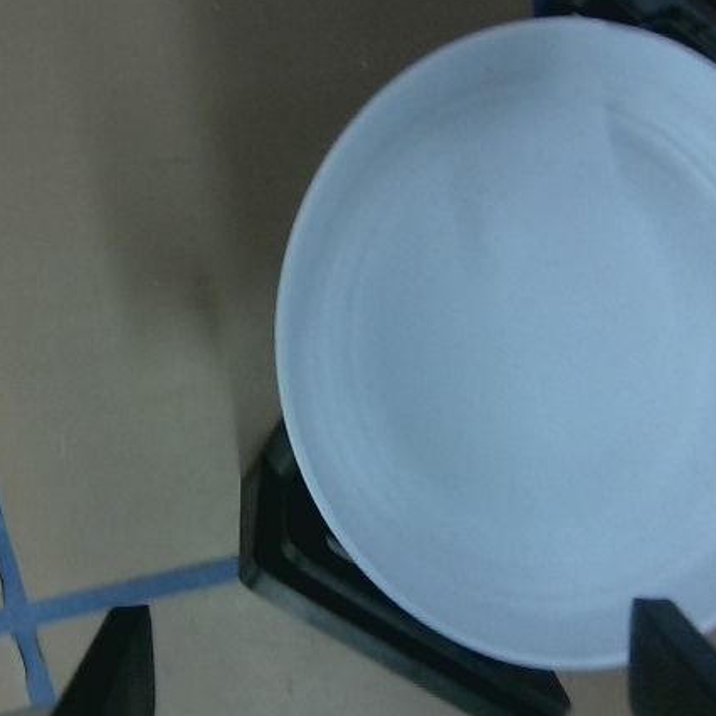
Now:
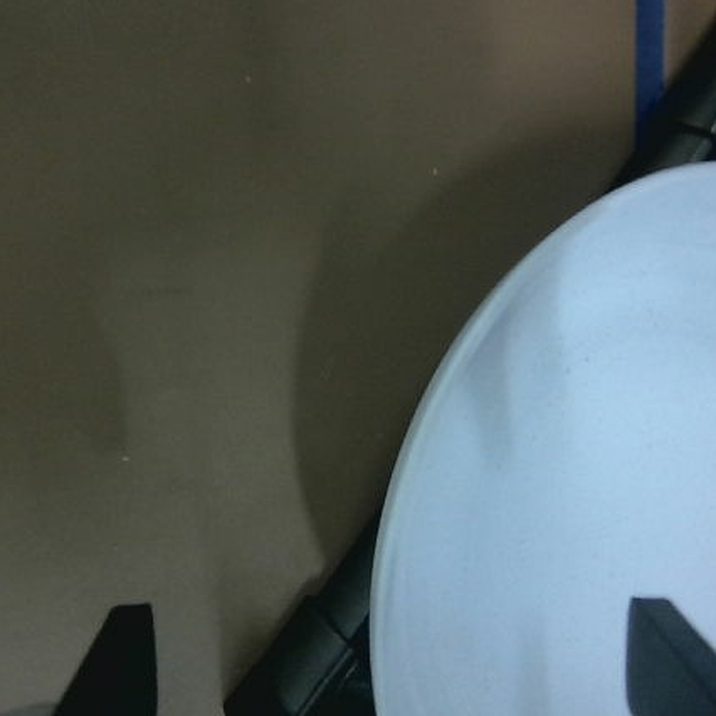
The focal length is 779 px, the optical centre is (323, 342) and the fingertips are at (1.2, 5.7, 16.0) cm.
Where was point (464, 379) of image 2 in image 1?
[346, 201]
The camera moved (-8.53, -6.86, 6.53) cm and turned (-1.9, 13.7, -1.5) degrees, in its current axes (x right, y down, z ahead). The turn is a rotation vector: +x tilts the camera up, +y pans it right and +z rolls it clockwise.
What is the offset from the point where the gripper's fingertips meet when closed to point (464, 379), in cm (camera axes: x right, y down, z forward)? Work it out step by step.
Match in image 1: (346, 201)
Lens distortion: small
Corrected for the turn = (346, 201) rotated by (1.9, -13.7, 1.5) degrees = (161, 169)
Parallax in x = 161 - 464 = -303 px
Pixels from centre = 161 - 323 = -162 px
Depth = (focal length * move right - pixels from centre * move ahead) / parallax = (779 * (-8.53) - (-162) * 6.53) / (-303) = (-6644.87 - (-1057.86)) / (-303) = -5587.01 / (-303) = 18.4 cm
Right of the camera = (x - centre x) * depth / focal length = (464 - 323) * 18.4 / 779 = 3.3 cm
Down from the camera = (y - centre y) * depth / focal length = (379 - 342) * 18.4 / 779 = 0.9 cm
From the fingertips = (right, down, depth) - fingertips = (3.3, 0.9, 18.4) - (1.2, 5.7, 16.0) = (2.1, -4.8, 2.4) cm
Would closing now pinch that exact spot? no
